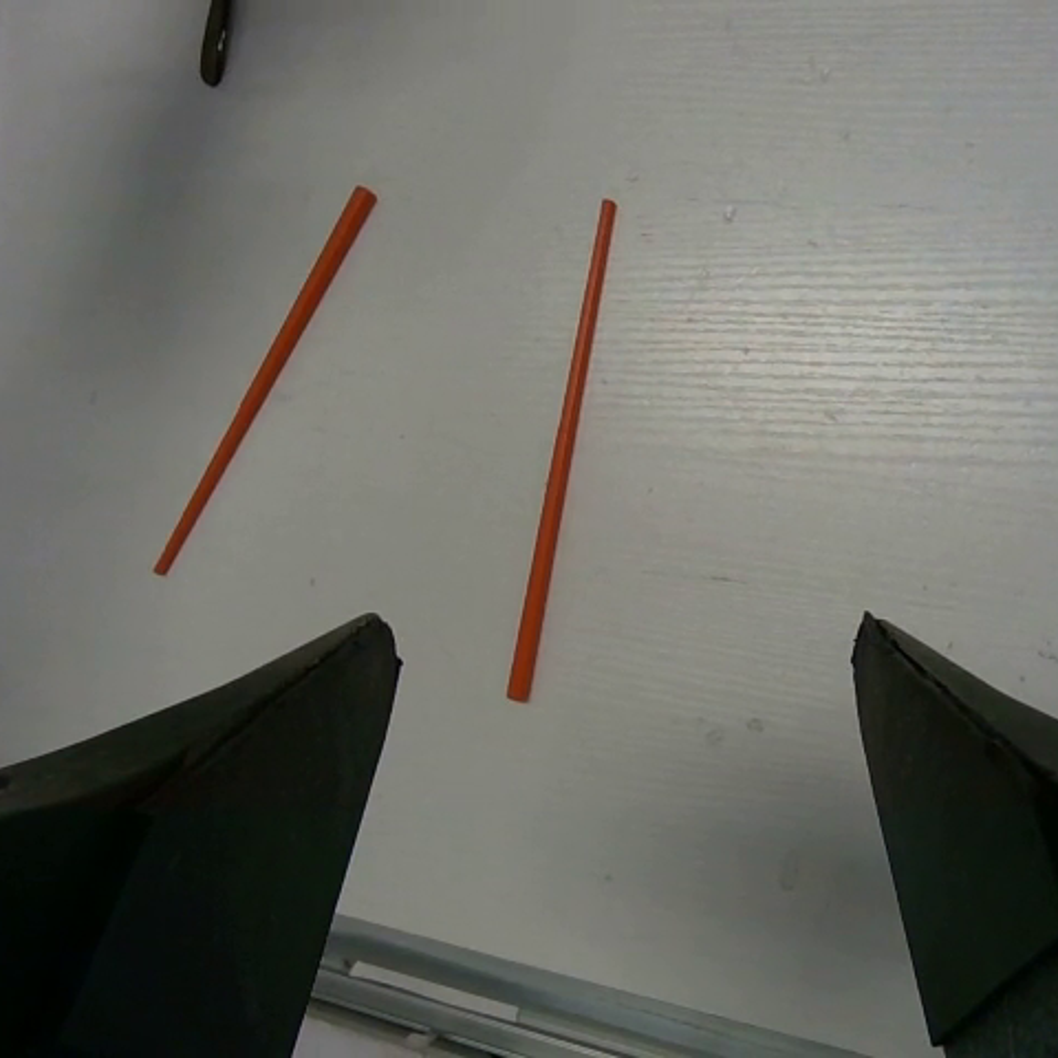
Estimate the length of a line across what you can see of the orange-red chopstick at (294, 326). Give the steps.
Real span ~ 18.8 cm
Opposite edges: (162, 574), (368, 189)
Span in pixels = sqrt((368 - 162)**2 + (574 - 189)**2) = 437 px
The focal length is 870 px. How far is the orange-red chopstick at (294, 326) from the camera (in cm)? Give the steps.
Depth = focal length * real span / span in pixels = 870 * 18.8 / 437 = 37.4 cm
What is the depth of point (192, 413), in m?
0.37
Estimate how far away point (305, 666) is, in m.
0.12
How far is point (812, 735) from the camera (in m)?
0.30
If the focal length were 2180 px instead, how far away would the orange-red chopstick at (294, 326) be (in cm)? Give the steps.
Depth = focal length * real span / span in pixels = 2180 * 18.8 / 437 = 93.8 cm
